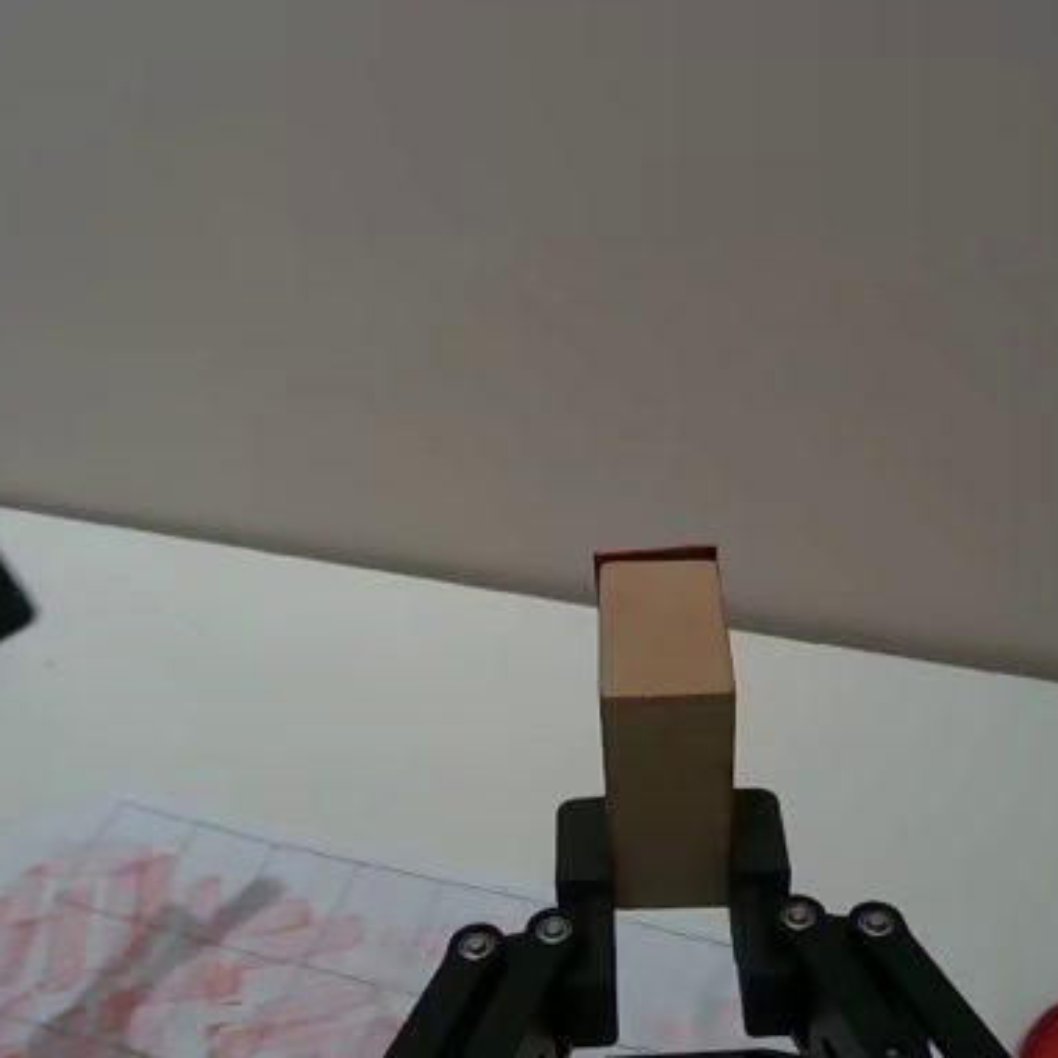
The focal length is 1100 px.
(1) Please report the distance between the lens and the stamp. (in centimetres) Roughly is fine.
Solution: approximately 15cm
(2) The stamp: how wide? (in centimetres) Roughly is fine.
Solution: approximately 2cm
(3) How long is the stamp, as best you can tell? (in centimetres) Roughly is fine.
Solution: approximately 5cm
